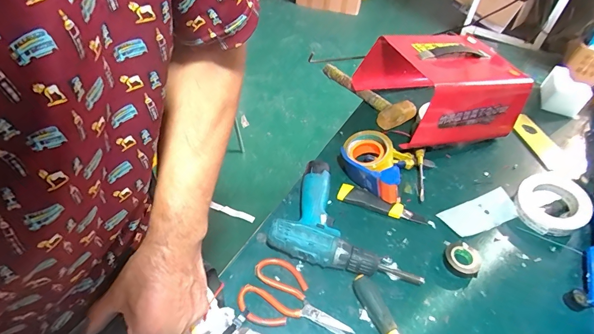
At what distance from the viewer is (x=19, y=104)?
16.9 centimetres

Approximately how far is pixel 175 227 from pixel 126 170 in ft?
0.324

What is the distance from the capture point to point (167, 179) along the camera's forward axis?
35.0cm

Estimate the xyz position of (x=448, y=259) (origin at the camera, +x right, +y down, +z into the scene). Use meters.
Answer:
(0.264, 0.161, 0.617)

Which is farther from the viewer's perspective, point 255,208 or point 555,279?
point 255,208

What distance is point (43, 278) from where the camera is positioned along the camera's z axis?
0.791 ft

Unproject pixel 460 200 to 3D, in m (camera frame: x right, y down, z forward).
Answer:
(0.342, 0.069, 0.741)

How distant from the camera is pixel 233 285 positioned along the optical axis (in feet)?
1.899

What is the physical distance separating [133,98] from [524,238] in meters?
0.725

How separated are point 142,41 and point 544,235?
2.500 feet

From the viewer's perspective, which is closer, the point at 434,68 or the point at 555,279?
the point at 555,279

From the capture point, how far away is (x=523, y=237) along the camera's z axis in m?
0.681

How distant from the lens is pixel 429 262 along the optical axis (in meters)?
0.625

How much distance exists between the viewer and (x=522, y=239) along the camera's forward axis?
67.9cm

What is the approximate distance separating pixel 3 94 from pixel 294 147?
167.0cm

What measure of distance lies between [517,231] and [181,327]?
640 millimetres

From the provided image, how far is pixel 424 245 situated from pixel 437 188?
162 millimetres

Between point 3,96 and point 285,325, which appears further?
point 285,325

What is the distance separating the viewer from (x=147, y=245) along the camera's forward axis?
0.359 meters

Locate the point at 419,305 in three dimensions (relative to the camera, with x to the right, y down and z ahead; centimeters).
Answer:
(20.0, 22.6, 57.7)

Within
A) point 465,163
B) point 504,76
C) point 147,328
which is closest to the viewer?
point 147,328

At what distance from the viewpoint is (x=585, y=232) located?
69.3 centimetres

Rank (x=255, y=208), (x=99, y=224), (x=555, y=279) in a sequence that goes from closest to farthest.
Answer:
(x=99, y=224) → (x=555, y=279) → (x=255, y=208)
